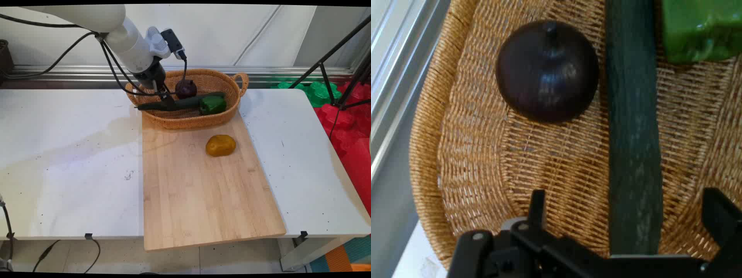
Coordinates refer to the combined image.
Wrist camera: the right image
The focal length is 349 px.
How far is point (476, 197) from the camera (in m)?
0.306
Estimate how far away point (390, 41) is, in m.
0.425
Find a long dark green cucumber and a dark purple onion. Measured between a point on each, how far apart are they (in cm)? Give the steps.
Long dark green cucumber: at (633, 144), depth ≈ 24.1 cm
Dark purple onion: at (546, 70), depth ≈ 24.9 cm
Gap in the image plane ≈ 8.0 cm
Depth gap = 24.9 − 24.1 = 0.8 cm
Distance = √(gap in the image plane² + depth gap²) = √(8.0² + 0.8²) = 8.0 cm
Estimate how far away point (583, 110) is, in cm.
27.4
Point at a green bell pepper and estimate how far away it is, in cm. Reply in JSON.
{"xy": [701, 29], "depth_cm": 23.2}
